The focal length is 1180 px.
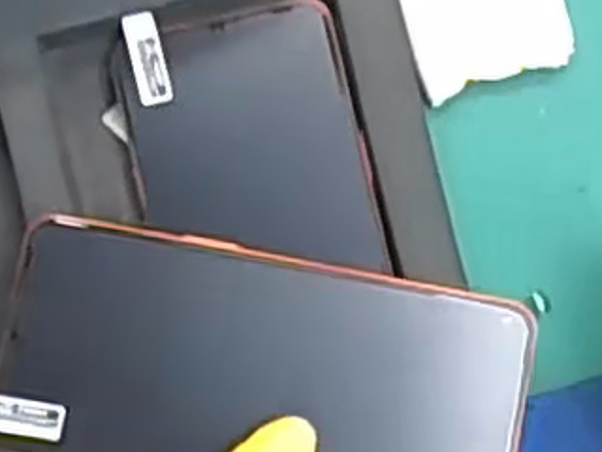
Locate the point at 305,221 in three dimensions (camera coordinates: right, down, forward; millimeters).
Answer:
(2, -2, 394)

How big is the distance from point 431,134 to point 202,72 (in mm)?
82

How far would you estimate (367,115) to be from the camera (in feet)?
1.27

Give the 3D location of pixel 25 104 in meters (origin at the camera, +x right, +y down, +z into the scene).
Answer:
(-0.088, -0.039, 0.389)

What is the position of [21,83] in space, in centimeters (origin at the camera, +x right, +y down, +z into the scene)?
(-8.9, -4.5, 38.8)

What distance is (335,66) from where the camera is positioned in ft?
1.29

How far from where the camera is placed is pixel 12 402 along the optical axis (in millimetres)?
373

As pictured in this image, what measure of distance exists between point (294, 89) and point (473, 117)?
65 millimetres

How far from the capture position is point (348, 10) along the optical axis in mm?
392

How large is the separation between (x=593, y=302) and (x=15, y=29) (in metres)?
0.21

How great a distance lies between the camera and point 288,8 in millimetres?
395

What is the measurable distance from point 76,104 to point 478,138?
13.9 centimetres

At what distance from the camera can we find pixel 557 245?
1.352 feet

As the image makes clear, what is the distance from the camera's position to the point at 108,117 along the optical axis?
16.04 inches

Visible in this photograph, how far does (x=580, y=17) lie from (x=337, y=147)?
0.10 meters

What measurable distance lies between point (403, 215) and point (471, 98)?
53 mm

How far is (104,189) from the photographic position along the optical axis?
1.334 feet

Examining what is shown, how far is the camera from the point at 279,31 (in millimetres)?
395
